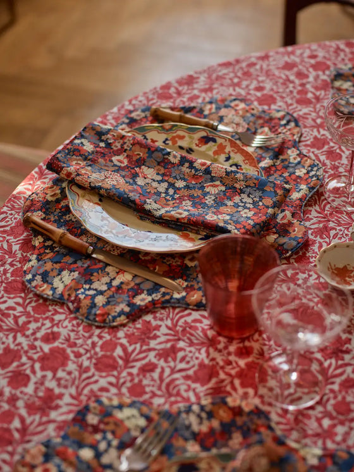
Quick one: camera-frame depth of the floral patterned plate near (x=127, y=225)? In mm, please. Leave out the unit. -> 998
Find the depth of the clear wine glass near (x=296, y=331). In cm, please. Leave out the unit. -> 86.7
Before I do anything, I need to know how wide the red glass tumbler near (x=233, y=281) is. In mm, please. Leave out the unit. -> 84
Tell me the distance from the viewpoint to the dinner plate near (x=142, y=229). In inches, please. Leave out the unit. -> 39.1
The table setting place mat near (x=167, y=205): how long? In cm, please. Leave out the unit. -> 37.9
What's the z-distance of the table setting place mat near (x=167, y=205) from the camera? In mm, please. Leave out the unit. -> 1003
